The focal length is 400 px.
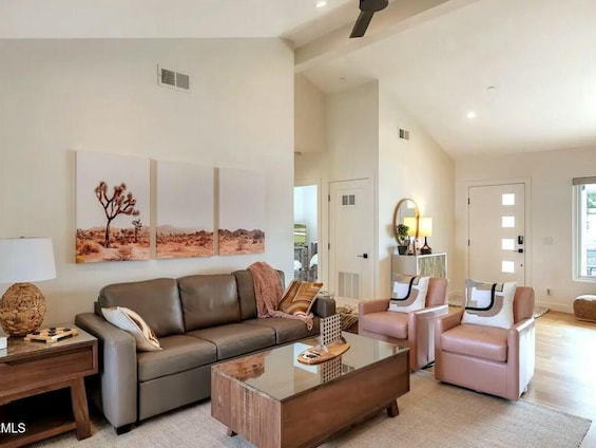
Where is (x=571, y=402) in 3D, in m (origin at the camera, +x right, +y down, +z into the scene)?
(2.14, 1.39, 3.21)

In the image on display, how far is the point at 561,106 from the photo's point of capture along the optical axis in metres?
5.58

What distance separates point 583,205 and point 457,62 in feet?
10.9

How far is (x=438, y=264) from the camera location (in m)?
6.60

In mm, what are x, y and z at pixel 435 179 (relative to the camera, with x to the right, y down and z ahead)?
(2437, -798, 7236)

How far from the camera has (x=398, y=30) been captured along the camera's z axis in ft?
14.2

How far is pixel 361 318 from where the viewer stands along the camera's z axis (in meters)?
4.18

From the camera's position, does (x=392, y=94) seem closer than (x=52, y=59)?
No

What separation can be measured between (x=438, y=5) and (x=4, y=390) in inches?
180

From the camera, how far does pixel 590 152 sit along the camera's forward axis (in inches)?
249

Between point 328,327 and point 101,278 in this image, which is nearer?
point 328,327

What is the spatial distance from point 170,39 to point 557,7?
153 inches

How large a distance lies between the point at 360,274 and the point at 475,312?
2.67 meters

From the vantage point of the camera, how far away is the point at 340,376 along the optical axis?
2.49 metres

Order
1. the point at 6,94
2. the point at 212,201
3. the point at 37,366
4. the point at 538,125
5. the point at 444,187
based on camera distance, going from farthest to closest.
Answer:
1. the point at 444,187
2. the point at 538,125
3. the point at 212,201
4. the point at 6,94
5. the point at 37,366

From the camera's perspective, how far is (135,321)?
9.29 ft

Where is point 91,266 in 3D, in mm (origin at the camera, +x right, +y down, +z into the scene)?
(-1767, 365, 3398)

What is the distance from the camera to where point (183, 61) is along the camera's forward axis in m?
4.03

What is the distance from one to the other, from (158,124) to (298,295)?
2.17 metres

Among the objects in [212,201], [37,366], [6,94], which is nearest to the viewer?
[37,366]

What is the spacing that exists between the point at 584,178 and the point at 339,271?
405 cm

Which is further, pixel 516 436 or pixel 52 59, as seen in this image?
pixel 52 59

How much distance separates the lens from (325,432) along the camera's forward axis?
7.78 feet
